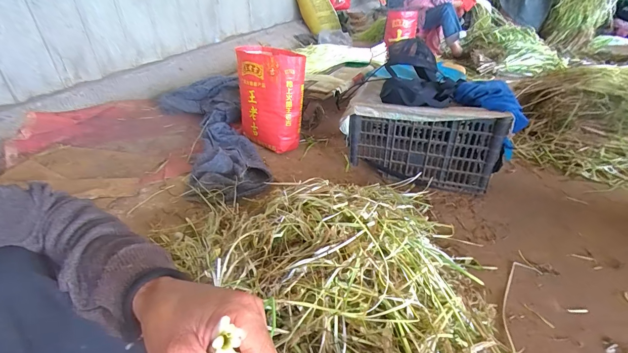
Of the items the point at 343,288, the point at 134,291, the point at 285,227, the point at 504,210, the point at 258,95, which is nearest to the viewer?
the point at 134,291

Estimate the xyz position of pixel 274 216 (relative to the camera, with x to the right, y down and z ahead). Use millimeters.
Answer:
(-91, 94, 725)

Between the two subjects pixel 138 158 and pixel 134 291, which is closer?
pixel 134 291

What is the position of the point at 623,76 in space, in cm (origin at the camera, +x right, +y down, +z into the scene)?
(133.9, -43.3, 134.8)

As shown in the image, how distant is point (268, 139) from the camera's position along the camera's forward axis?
1355 mm

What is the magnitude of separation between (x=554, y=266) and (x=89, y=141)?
1814 millimetres

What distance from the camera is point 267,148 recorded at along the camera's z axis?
137.3 cm

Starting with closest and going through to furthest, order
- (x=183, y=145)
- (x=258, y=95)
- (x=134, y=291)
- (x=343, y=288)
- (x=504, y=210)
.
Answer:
(x=134, y=291) → (x=343, y=288) → (x=504, y=210) → (x=258, y=95) → (x=183, y=145)

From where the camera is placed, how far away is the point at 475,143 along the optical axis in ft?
3.39

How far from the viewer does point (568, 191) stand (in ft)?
3.75

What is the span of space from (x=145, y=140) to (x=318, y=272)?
1.24 meters

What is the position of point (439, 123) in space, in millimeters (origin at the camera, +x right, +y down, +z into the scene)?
(414, -176, 1029)

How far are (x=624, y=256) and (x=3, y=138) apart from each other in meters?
2.27

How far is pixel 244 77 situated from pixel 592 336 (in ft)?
4.24

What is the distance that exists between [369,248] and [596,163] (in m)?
1.26

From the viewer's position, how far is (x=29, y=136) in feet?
4.49

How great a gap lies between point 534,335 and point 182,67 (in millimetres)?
2373

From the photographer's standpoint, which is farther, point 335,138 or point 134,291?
point 335,138

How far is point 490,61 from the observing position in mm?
2424

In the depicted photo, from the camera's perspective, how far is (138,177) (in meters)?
1.19

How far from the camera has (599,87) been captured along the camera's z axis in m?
1.34

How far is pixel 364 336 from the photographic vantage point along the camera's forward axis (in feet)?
1.75

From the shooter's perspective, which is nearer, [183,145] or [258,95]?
[258,95]
